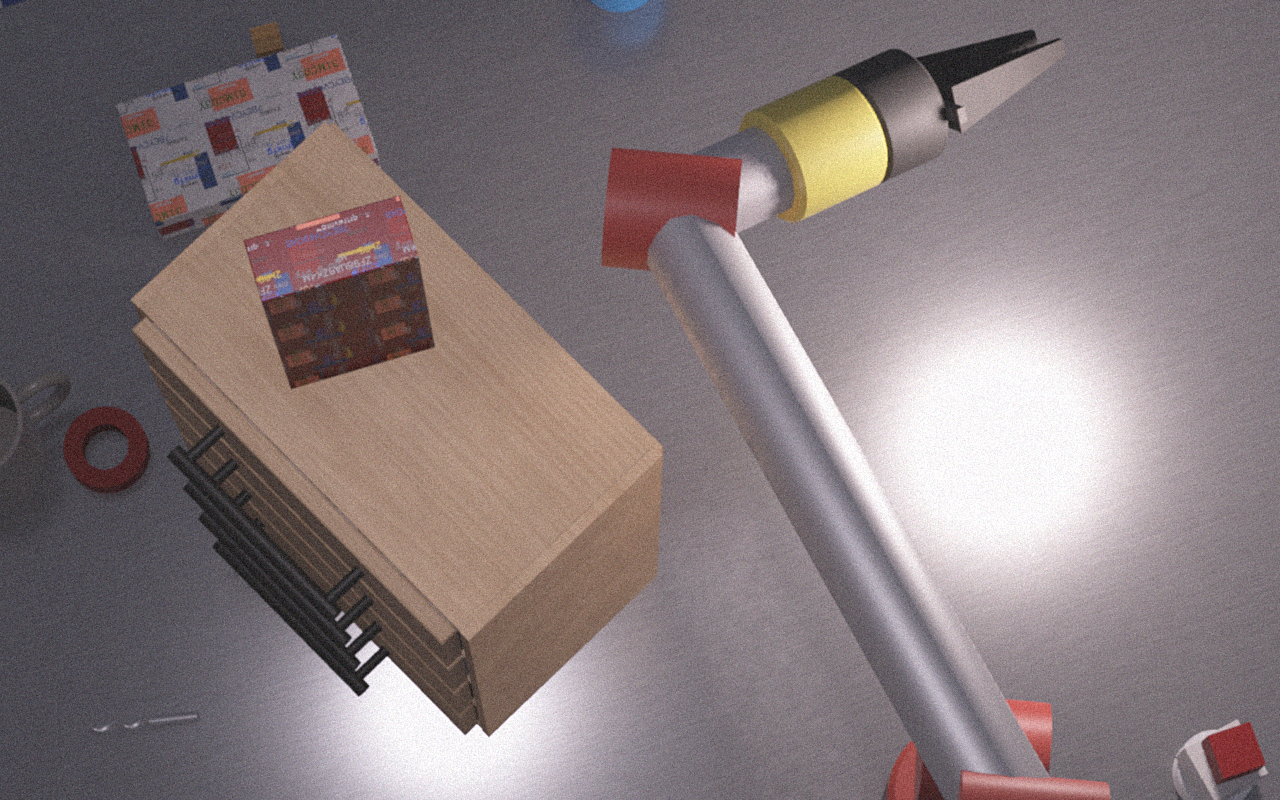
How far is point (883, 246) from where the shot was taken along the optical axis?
2.625 meters

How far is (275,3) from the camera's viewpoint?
2.668 metres

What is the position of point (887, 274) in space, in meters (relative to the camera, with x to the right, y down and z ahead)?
(0.173, -0.088, 2.620)

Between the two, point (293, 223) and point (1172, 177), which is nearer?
point (293, 223)

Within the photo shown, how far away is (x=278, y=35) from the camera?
8.663 feet

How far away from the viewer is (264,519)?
2492mm

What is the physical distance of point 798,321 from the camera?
2611 mm

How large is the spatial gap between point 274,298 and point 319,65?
1.943 feet

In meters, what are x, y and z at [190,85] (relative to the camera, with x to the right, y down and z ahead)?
(-0.313, -0.219, 2.609)

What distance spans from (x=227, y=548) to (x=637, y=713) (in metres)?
0.311

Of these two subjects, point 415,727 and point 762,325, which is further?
point 415,727

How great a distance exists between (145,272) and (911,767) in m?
0.635

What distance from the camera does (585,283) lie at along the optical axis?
261.7 centimetres

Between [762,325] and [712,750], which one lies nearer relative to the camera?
[762,325]

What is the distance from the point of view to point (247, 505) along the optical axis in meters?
2.513

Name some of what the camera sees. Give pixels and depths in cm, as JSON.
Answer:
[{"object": "cube", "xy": [266, 39], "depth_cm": 264.0}]

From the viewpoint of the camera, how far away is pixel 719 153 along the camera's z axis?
2229mm

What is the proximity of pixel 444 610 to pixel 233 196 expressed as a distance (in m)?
0.500
